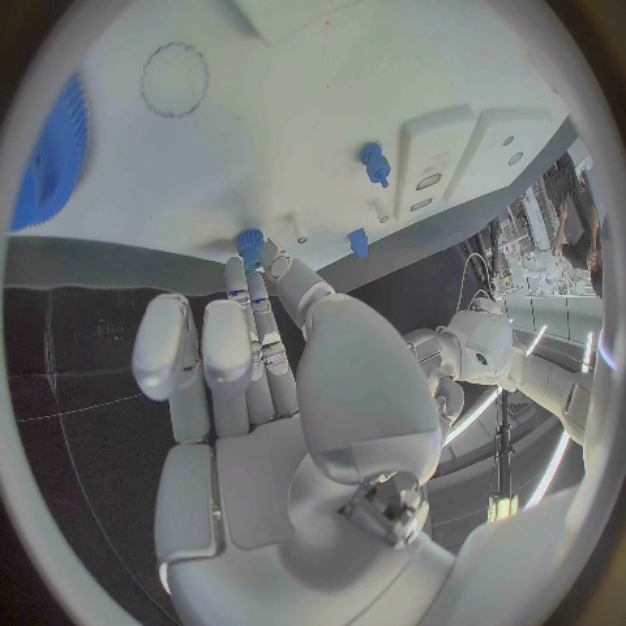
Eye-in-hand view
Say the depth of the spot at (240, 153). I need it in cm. 6.5 cm.
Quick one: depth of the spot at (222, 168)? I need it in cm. 6.9 cm.
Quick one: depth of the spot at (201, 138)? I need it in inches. 2.0 in.
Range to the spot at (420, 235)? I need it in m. 0.267 m.
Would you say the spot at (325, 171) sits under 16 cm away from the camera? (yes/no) Yes.
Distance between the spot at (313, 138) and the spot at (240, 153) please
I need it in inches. 1.4 in.
